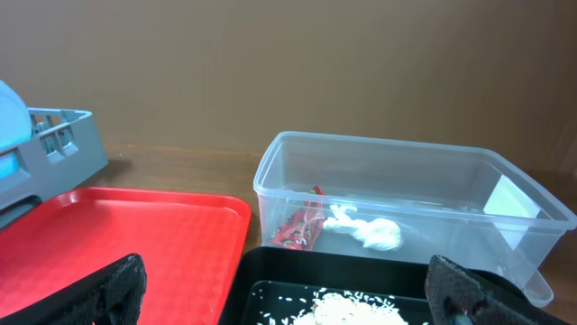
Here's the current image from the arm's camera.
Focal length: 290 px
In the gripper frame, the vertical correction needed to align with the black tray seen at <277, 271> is 168mm down.
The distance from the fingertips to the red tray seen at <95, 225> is 397mm.
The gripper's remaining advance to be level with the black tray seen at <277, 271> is 167mm.
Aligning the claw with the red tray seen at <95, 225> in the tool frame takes 259mm left and 170mm down.
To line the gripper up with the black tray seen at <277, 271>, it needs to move 10mm left.
